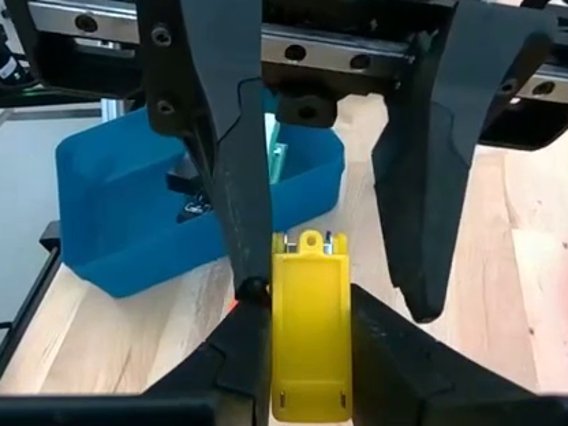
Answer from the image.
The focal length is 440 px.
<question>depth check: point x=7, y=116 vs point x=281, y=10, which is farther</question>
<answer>point x=7, y=116</answer>
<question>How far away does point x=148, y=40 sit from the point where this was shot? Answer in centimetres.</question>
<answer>11.7</answer>
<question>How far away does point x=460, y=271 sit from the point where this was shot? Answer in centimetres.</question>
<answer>36.3</answer>
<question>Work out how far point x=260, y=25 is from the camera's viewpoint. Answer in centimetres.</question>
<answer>10.7</answer>
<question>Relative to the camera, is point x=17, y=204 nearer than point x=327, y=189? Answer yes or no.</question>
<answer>No</answer>
